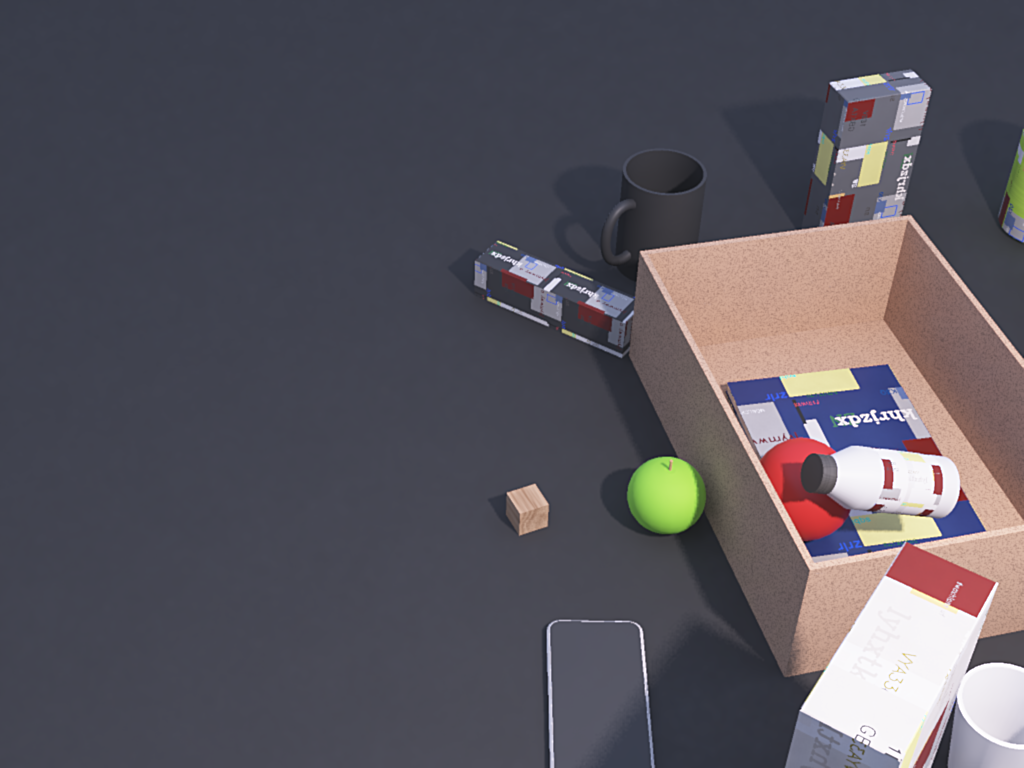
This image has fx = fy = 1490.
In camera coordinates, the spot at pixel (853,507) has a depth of 1.1 m.
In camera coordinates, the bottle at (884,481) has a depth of 1.1 m.
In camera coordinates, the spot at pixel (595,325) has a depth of 1.4 m.
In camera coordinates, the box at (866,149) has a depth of 1.4 m.
